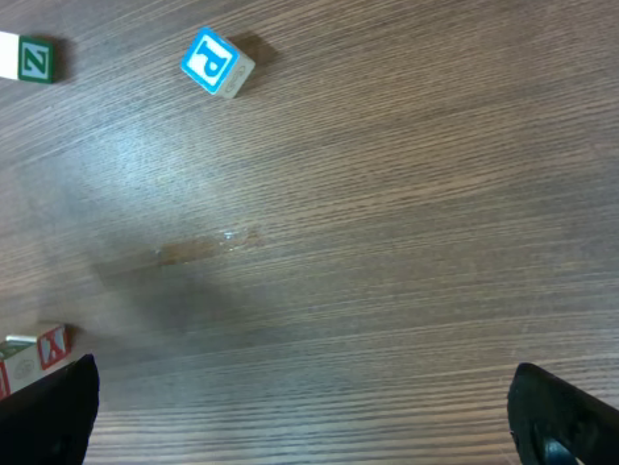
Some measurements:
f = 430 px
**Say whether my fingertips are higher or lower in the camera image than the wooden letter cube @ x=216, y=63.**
In the camera image, the fingertips appear lower than the wooden letter cube @ x=216, y=63.

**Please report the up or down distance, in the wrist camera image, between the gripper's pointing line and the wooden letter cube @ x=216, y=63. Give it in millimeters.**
A correction of 54 mm up.

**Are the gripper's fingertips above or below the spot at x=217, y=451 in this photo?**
In the photo, the gripper's fingertips are above the spot at x=217, y=451.

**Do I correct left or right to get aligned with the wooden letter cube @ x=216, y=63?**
Looks like left.

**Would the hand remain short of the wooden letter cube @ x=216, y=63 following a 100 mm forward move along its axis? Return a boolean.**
true

